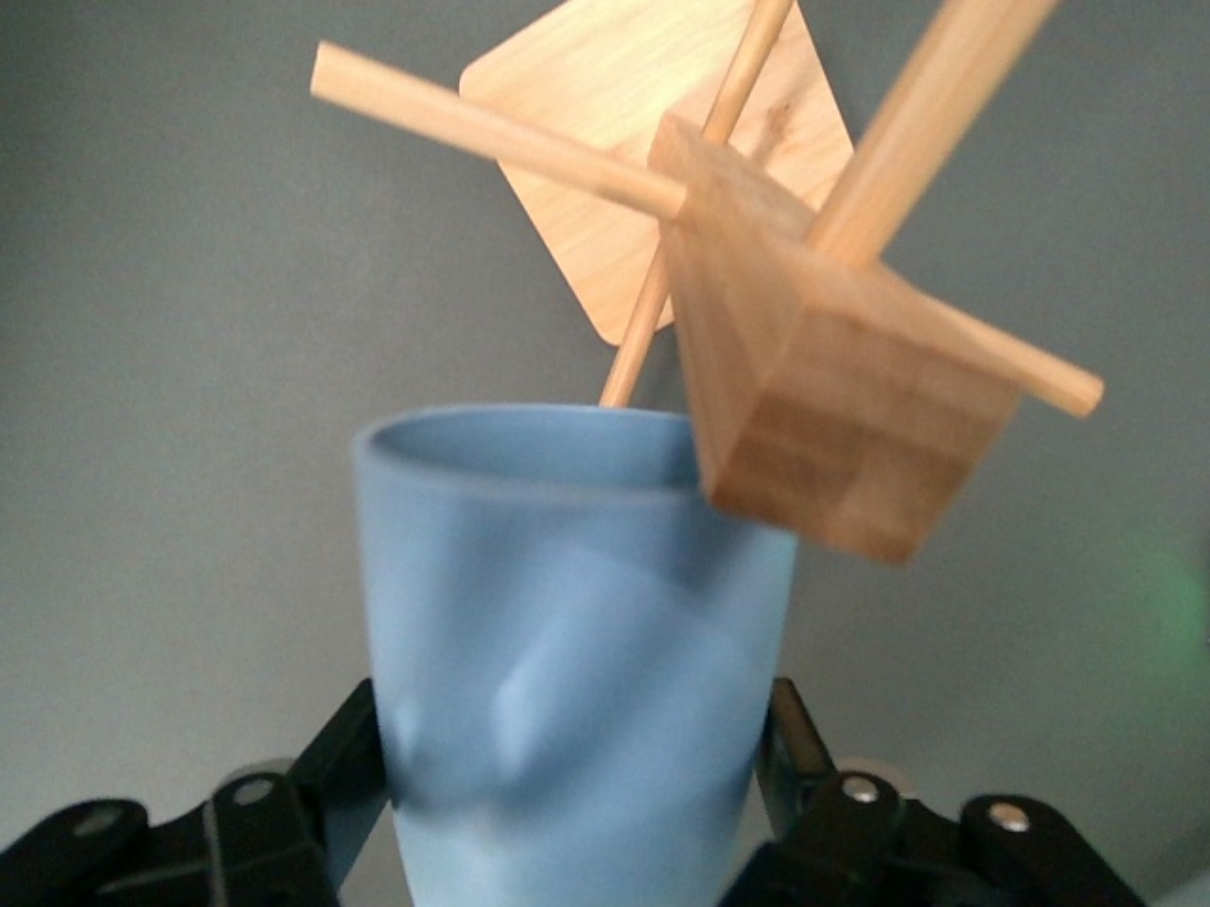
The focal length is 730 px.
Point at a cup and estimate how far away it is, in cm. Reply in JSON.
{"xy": [573, 622], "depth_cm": 10.7}
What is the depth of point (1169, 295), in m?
0.410
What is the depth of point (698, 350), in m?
0.111
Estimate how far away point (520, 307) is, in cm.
42.3
